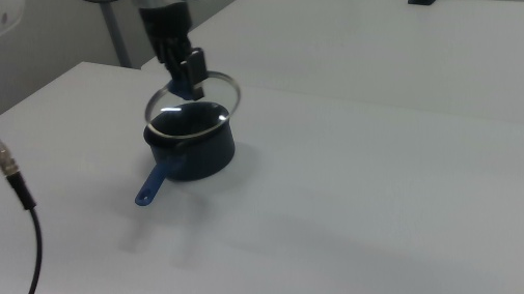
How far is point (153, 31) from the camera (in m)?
0.984
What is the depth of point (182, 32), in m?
0.992
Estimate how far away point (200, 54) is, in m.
0.995
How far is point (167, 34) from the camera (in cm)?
98.3
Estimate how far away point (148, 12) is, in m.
0.967
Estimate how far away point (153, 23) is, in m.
0.973
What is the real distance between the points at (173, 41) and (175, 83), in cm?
11.3
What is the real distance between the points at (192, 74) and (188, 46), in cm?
4.5
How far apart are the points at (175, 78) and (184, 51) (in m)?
0.104
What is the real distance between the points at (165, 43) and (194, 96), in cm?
9.9
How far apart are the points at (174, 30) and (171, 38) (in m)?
0.024
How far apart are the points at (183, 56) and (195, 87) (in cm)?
5.8
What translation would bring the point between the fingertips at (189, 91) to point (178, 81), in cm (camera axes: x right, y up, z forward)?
-2.1, 1.9, 1.1
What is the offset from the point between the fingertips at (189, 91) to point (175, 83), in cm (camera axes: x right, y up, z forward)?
-2.5, 1.5, 0.8
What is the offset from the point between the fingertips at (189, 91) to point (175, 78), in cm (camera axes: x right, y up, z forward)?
-2.4, 2.4, 0.4
